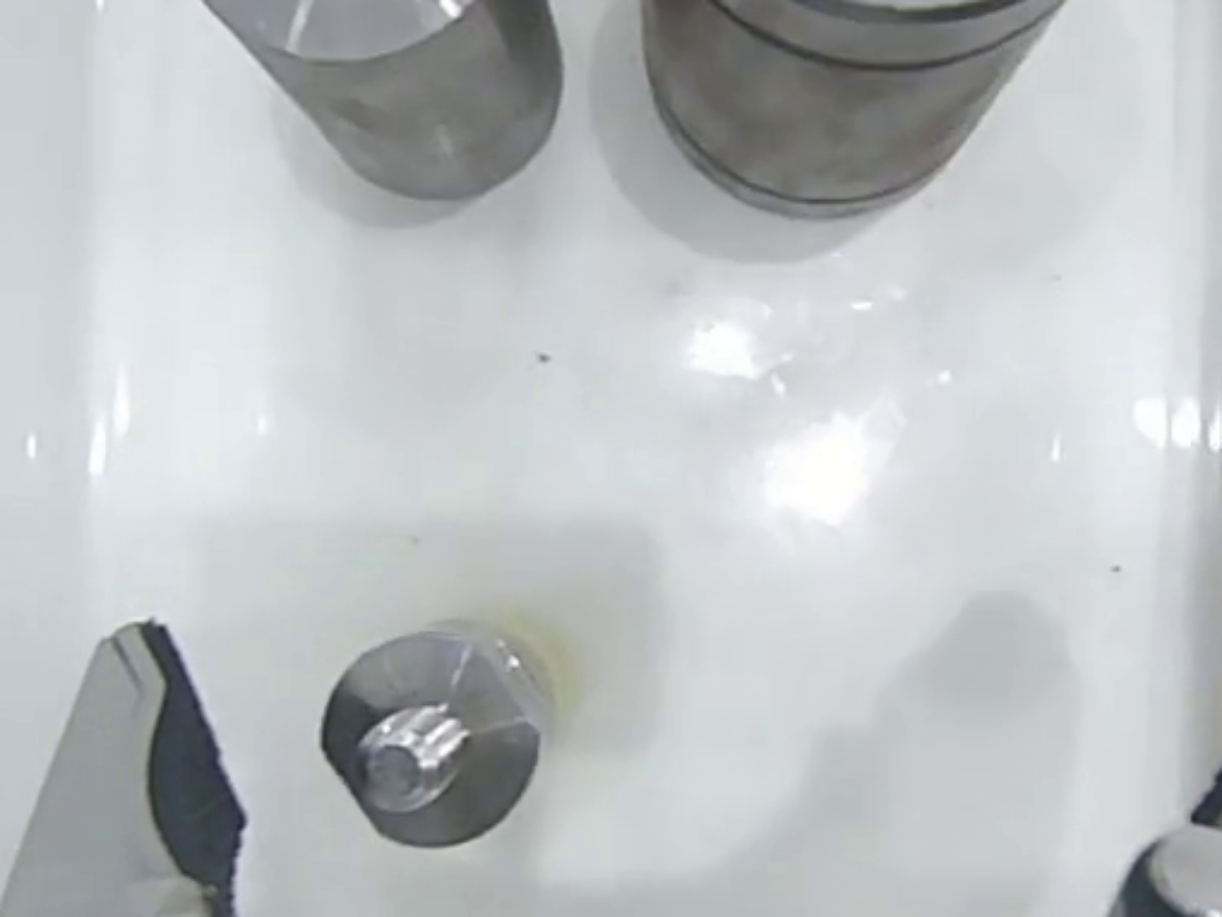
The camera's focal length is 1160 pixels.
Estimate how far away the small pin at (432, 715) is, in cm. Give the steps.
Real size: about 2.4 cm
Edges: (381, 643), (505, 817)
Size in pixels = sqrt((505 - 381)^2 + (817 - 643)^2) = 214 px
Distance = focal length * real size / size in pixels = 1160 * 2.4 / 214 = 13.0 cm
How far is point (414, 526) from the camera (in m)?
0.17
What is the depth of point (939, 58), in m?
0.11
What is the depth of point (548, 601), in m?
0.18
